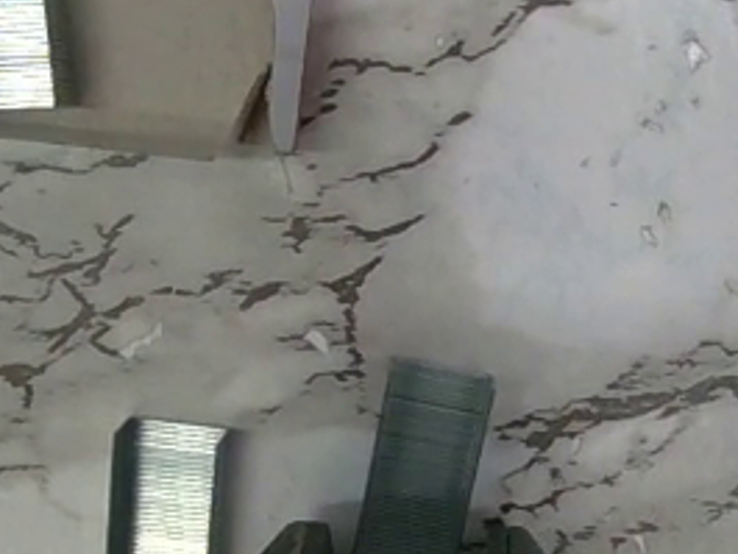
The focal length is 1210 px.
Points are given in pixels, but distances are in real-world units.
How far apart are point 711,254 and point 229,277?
0.189 feet

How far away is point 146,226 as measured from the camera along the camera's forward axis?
0.481 feet

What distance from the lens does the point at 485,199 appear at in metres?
0.144

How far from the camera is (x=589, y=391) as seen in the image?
0.479 ft

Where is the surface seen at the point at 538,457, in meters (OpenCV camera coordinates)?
(0.021, 0.023, 0.148)

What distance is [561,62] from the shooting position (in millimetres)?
141

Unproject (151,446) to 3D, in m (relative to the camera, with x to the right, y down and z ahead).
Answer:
(-0.026, 0.021, 0.150)

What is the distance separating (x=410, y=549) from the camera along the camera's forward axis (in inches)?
5.89

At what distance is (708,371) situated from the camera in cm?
14.5

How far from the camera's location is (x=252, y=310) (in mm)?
147

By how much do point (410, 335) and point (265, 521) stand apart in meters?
0.030

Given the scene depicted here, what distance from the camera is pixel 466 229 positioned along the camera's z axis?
14.4 centimetres

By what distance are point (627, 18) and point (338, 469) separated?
64 millimetres

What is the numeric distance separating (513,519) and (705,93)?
0.056 meters

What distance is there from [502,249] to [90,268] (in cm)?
4.9

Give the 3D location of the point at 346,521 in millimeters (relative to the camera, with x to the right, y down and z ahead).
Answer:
(-3, 31, 150)

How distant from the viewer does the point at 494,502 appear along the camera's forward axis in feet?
0.488
